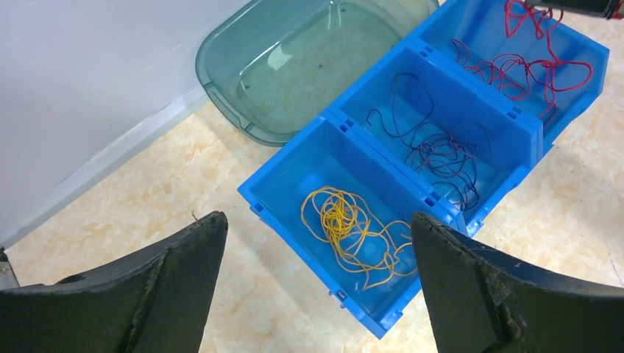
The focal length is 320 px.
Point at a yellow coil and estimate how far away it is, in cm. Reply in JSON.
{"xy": [345, 218], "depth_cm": 41.8}
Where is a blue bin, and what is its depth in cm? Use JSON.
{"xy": [326, 157], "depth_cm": 49.2}
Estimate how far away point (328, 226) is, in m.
0.447
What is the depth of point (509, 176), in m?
0.414
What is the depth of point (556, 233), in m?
0.439
